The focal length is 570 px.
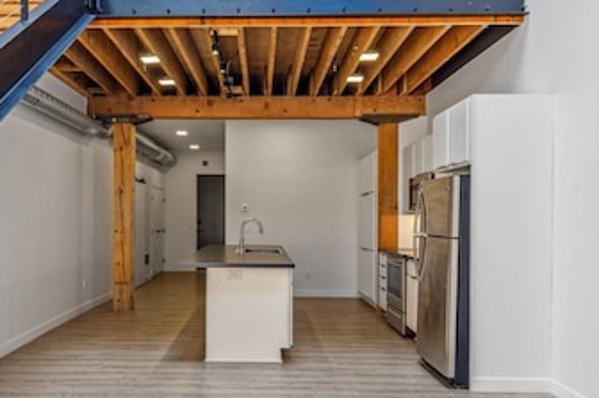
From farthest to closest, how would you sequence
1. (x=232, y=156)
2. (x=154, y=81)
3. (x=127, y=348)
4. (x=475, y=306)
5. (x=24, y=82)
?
1. (x=232, y=156)
2. (x=154, y=81)
3. (x=127, y=348)
4. (x=475, y=306)
5. (x=24, y=82)

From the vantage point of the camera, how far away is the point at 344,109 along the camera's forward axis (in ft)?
24.4

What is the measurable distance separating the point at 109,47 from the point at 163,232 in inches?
321

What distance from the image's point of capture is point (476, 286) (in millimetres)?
4353

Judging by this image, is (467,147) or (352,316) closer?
(467,147)

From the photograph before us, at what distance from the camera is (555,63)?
173 inches

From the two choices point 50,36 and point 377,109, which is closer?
point 50,36

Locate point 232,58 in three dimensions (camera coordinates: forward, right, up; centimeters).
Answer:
(630, -75, 154)

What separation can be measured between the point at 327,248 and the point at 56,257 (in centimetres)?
452

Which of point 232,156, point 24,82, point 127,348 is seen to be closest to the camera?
point 24,82

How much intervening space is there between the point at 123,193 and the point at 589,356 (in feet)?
18.8

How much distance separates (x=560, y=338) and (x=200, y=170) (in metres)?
10.6

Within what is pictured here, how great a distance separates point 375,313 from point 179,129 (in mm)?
5229

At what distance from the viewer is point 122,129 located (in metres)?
7.58

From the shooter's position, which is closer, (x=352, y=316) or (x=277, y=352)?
(x=277, y=352)

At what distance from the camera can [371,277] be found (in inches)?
323

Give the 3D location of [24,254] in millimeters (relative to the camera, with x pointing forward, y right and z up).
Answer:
(5319, -2697, -541)

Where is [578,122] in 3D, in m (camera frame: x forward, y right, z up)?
(4.09, 1.88, 0.51)

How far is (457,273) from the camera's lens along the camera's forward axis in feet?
14.3

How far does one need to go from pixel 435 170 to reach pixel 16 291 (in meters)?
4.05

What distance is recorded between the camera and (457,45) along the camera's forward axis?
5.46m

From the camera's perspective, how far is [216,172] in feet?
45.4

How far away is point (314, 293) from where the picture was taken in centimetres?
929
